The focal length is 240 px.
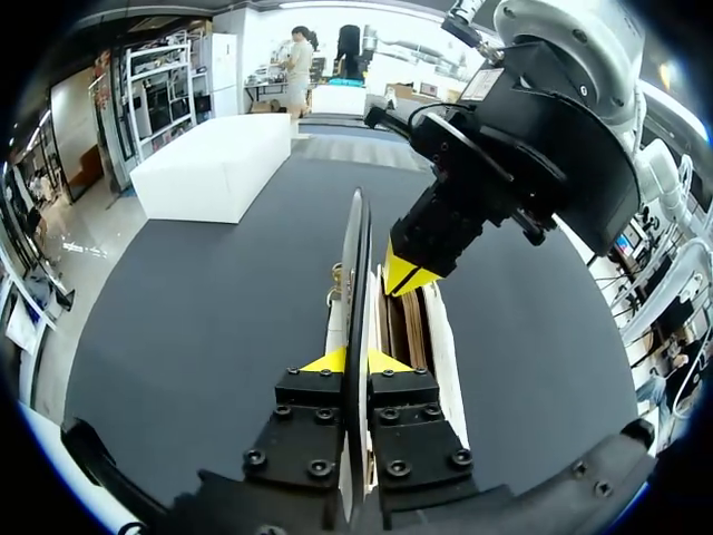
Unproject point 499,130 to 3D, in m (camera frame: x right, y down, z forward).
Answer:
(0.056, -0.053, 0.069)

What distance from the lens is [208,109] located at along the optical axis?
2.943 m

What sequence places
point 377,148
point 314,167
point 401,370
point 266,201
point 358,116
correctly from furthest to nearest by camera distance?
point 358,116 > point 377,148 > point 314,167 > point 266,201 > point 401,370

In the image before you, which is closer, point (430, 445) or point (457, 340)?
point (430, 445)

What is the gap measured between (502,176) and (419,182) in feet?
2.009

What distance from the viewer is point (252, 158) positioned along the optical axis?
0.446 m

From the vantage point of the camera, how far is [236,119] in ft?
1.865

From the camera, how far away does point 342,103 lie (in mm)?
1222

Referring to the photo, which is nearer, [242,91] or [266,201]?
[266,201]

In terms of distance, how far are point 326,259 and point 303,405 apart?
340mm

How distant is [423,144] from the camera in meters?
0.102

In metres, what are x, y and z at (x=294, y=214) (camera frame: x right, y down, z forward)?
(-0.131, -0.108, 0.484)

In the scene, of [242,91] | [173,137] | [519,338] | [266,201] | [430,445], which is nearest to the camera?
[430,445]

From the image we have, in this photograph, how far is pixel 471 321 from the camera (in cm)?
34.6

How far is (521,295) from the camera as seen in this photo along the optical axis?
1.291 feet

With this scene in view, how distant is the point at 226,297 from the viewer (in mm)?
329

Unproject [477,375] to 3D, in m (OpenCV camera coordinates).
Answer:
(0.176, 0.159, 0.283)

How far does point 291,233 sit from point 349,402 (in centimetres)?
39.8

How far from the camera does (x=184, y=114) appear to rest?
2464 millimetres

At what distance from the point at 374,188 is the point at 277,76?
4986 mm

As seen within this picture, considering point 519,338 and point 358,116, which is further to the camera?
point 358,116

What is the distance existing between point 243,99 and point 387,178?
4.881 m

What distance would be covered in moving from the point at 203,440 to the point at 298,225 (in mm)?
411
